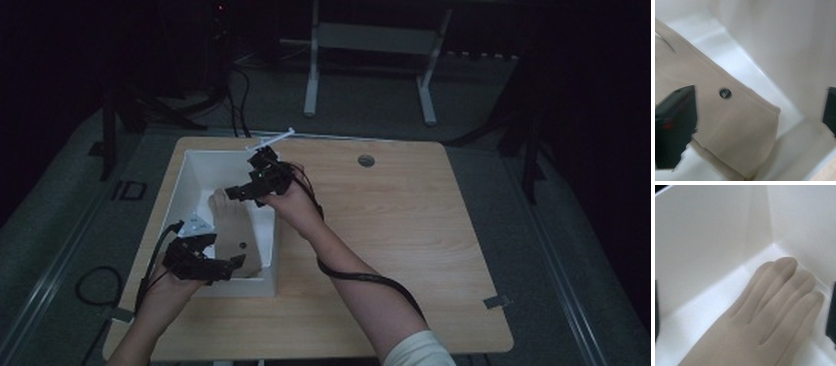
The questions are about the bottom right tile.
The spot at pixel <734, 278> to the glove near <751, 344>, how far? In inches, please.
Estimated: 4.1 in.
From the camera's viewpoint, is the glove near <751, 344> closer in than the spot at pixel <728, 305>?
yes
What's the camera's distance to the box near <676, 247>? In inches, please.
Close to 9.2 in.
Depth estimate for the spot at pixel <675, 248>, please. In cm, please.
About 23.4 cm.
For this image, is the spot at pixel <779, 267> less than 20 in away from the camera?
yes
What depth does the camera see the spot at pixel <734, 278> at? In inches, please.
12.0 in from the camera.
